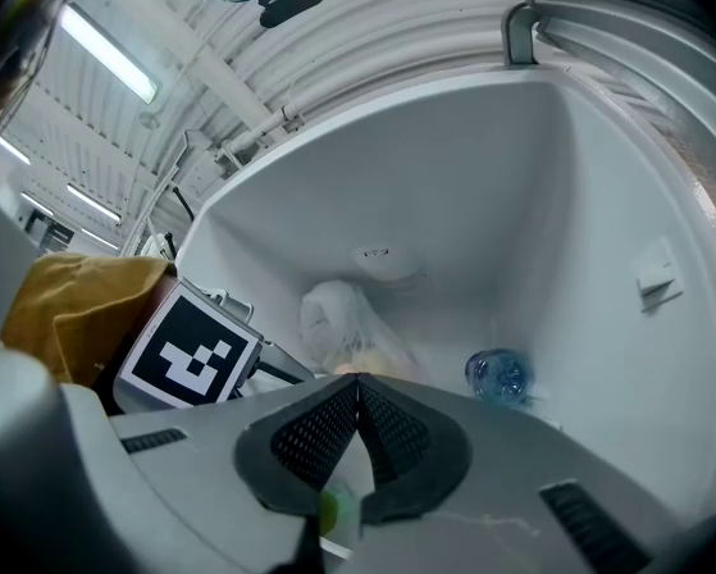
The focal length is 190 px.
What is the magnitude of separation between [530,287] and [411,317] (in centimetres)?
28.2

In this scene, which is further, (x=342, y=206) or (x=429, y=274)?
(x=429, y=274)

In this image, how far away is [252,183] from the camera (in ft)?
0.63

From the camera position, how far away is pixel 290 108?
2.741 ft

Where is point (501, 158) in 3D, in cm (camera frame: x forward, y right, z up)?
(12.5, 12.3, 10.9)

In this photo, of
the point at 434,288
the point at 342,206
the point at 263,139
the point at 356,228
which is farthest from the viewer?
the point at 263,139

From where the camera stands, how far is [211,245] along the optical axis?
0.812 ft

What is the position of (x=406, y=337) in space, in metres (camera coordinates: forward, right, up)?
(0.442, 0.114, -0.119)

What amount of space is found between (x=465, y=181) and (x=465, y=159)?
0.079 feet

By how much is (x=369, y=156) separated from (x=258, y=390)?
1.249ft

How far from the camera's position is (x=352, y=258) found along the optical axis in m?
0.31

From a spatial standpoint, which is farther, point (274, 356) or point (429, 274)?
point (429, 274)

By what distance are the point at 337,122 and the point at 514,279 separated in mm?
300

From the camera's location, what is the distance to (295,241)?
11.42 inches

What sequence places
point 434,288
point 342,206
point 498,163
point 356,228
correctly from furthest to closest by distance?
point 434,288 > point 356,228 > point 342,206 > point 498,163

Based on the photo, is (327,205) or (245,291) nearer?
(327,205)

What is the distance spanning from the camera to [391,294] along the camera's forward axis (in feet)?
1.38

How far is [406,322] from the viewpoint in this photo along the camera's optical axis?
0.45 m

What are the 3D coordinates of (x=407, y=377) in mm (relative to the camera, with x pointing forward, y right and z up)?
(368, 101, -183)

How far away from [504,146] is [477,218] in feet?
0.29

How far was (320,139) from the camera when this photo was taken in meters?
0.14

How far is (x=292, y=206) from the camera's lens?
0.728ft

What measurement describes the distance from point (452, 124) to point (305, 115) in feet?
4.22
